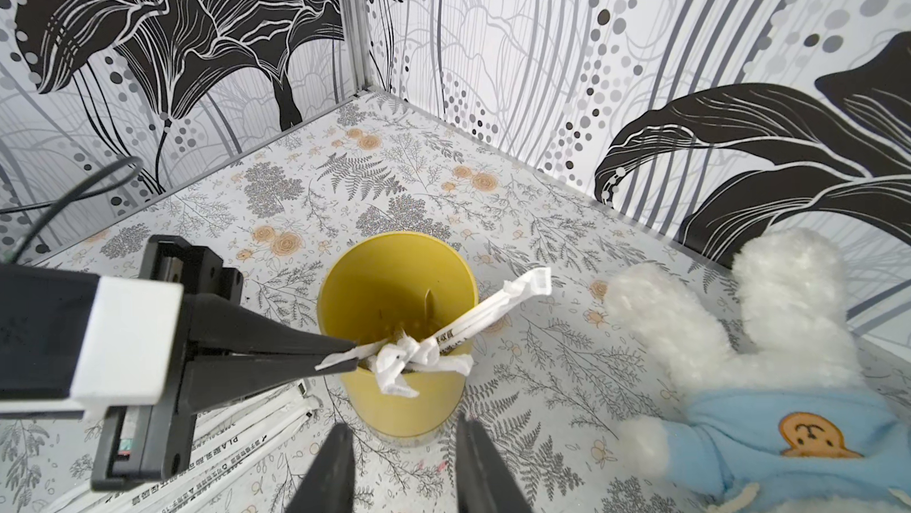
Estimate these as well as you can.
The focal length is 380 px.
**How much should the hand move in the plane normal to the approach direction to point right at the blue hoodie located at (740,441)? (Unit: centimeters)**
24.4 to the right and 16.9 down

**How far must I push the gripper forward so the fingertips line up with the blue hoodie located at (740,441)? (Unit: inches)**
4.8

